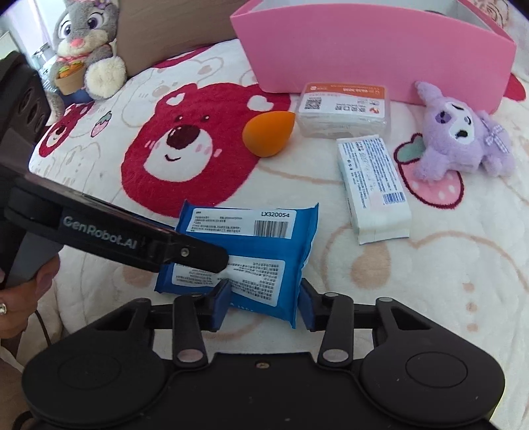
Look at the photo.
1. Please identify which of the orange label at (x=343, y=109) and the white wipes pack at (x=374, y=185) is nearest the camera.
white wipes pack
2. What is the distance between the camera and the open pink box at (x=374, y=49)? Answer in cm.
16.3
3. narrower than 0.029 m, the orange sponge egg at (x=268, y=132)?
no
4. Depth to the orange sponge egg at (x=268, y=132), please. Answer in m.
0.207
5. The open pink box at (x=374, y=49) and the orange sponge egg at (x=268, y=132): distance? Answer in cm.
13.2
